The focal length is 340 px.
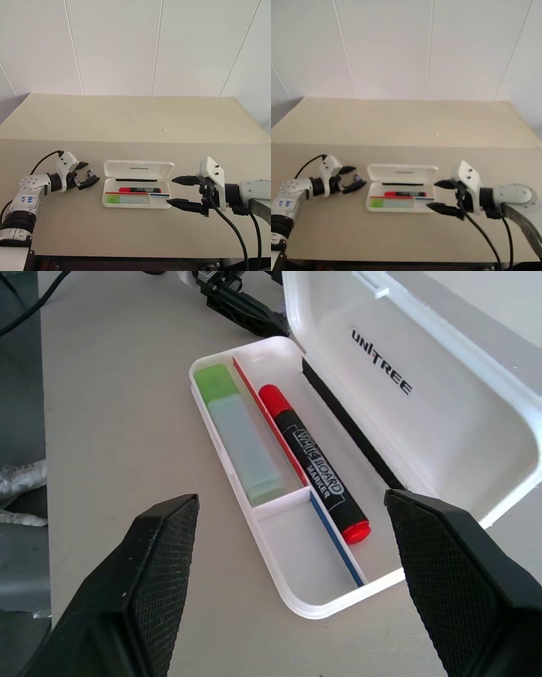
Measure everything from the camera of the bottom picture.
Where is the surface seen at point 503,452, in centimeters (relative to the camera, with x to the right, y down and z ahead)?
(8.3, -0.7, 11.7)

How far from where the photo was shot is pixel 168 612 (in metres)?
0.07

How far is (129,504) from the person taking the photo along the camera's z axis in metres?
0.21

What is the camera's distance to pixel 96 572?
6.3 centimetres

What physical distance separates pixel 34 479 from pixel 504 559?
1.11 metres

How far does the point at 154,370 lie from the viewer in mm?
277

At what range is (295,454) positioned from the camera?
0.676 ft

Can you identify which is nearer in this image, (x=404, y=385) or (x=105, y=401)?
(x=404, y=385)

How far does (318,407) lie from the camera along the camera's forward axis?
243mm

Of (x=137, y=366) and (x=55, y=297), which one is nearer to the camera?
(x=137, y=366)

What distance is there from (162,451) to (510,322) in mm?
320

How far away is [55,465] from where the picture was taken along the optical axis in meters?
0.23

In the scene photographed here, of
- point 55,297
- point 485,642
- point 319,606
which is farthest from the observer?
point 55,297

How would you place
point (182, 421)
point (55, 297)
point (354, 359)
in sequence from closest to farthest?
point (354, 359) < point (182, 421) < point (55, 297)

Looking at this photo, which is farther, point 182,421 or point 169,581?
point 182,421

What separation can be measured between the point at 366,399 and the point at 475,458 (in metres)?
0.09

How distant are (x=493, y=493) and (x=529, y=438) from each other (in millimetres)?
32

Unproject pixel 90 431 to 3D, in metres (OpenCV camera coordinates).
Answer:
(-0.133, -0.031, 0.246)

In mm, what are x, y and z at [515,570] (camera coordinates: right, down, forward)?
(46, 18, 61)

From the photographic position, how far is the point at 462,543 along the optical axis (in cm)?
6.7

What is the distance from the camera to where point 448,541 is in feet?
0.23

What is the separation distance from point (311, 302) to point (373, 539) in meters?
0.15

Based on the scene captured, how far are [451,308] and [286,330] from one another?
0.526 feet
